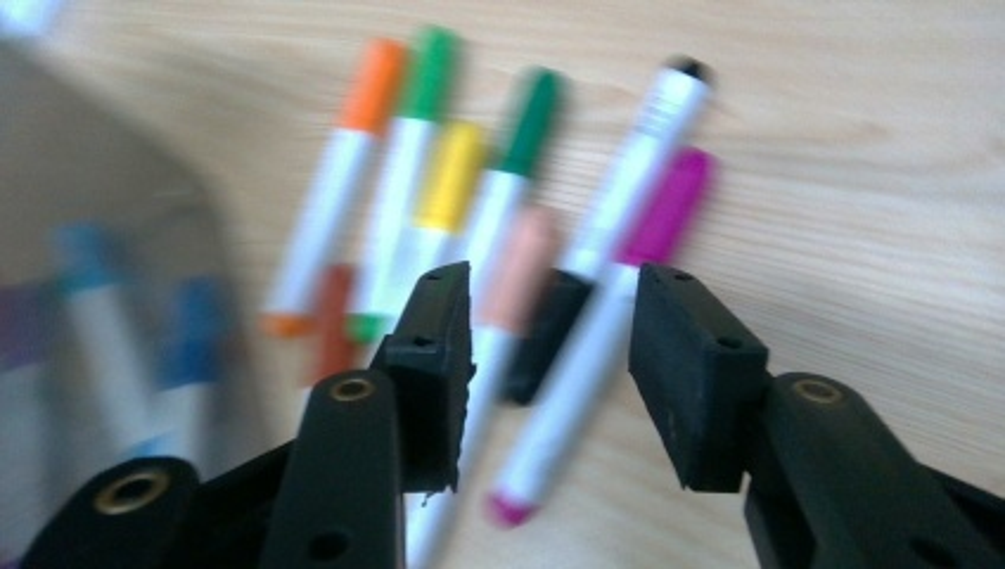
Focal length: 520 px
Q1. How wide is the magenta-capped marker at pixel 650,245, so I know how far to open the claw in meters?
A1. roughly 0.014 m

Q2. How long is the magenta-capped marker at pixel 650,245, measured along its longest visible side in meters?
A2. roughly 0.043 m

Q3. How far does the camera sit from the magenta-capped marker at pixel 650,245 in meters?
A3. roughly 0.165 m

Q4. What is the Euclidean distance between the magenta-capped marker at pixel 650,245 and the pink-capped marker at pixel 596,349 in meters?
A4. roughly 0.038 m

